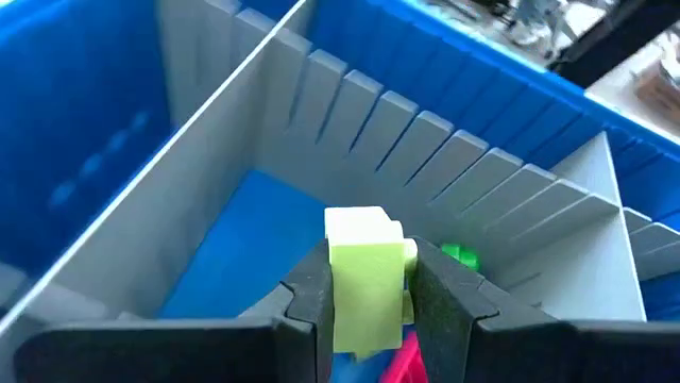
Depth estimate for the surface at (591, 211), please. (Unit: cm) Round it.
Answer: 30 cm
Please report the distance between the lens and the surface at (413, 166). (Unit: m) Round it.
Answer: 0.32 m
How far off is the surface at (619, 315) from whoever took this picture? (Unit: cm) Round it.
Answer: 25 cm
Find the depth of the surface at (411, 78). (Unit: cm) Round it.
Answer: 37 cm
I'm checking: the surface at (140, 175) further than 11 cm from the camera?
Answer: Yes
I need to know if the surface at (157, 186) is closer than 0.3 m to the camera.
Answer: Yes
